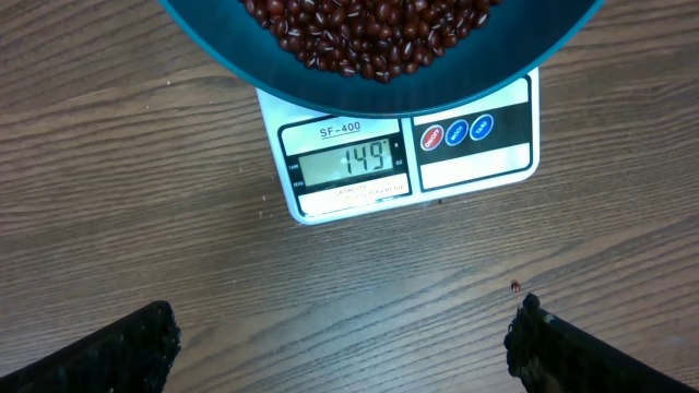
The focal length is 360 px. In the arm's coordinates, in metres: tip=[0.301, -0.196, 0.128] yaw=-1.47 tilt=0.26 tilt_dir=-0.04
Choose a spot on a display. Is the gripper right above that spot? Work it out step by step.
Display: at (363, 158)
Where the gripper would land: (342, 213)
Offset right in the picture ≈ 0.012 m
Offset up in the picture ≈ 0.033 m
Picture right, in the arm's axes = (cos(yaw), sin(yaw)) = (cos(-1.47), sin(-1.47)) = (0.101, -0.995)
Picture up, in the arm's axes = (-sin(yaw), cos(yaw)) = (0.995, 0.101)
Move = offset right × picture right + offset up × picture up = 0.012 × (0.101, -0.995) + 0.033 × (0.995, 0.101) = (0.034, -0.009) m
New position = tip + move = (0.301, -0.196) + (0.034, -0.009) = (0.335, -0.205) m
Distance to move = √(0.034² + (-0.009)²) = 0.035 m
Lined up (within 0.02 m)? 0.035 ≥ 0.02, so no
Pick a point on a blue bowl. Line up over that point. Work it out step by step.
Blue bowl: at (532, 25)
Where the gripper would land: (342, 213)
Offset right in the picture ≈ 0.070 m
Offset up in the picture ≈ 0.089 m
Picture right, in the arm's axes = (cos(yaw), sin(yaw)) = (cos(-1.47), sin(-1.47)) = (0.101, -0.995)
Picture up, in the arm's axes = (-sin(yaw), cos(yaw)) = (0.995, 0.101)
Move = offset right × picture right + offset up × picture up = 0.070 × (0.101, -0.995) + 0.089 × (0.995, 0.101) = (0.096, -0.061) m
New position = tip + move = (0.301, -0.196) + (0.096, -0.061) = (0.397, -0.257) m
Distance to move = √(0.096² + (-0.061)²) = 0.114 m
Lined up before the move (within 0.02 m)? 0.114 ≥ 0.02, so no
